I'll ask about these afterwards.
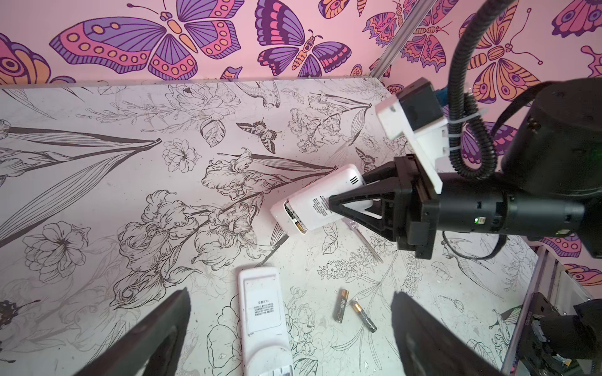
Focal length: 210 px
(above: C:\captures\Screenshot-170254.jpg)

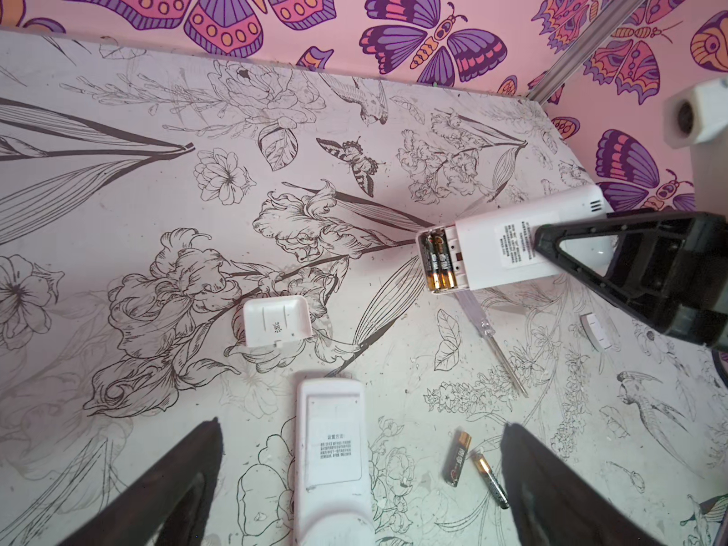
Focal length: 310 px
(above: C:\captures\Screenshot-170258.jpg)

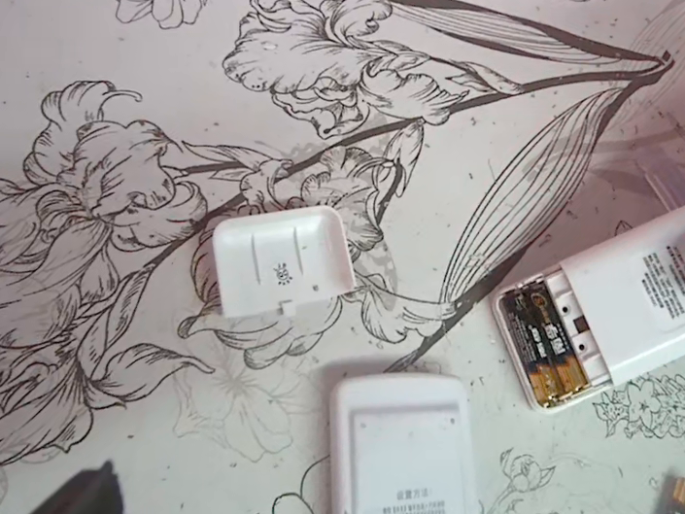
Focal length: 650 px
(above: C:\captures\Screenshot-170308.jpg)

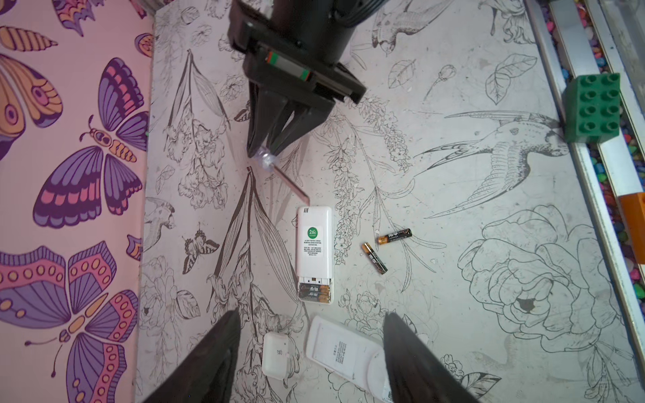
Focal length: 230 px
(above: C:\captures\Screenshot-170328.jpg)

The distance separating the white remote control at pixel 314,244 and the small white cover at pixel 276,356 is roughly 16.9 centimetres.
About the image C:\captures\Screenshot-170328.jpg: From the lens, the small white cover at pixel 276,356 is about 33.8 centimetres away.
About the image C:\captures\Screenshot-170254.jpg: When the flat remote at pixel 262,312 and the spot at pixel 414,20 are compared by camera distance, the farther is the spot at pixel 414,20.
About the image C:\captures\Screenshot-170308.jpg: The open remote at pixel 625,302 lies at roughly 28.8 centimetres from the camera.
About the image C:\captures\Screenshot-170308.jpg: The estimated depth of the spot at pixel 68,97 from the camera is 28.8 centimetres.
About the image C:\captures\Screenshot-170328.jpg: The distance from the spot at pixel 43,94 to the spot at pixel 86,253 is 28.1 centimetres.
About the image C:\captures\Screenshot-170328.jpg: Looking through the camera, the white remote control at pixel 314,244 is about 32.7 centimetres away.
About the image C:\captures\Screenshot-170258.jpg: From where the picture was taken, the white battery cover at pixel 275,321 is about 26.3 centimetres away.
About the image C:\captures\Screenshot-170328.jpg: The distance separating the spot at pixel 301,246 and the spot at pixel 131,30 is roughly 68.1 centimetres.
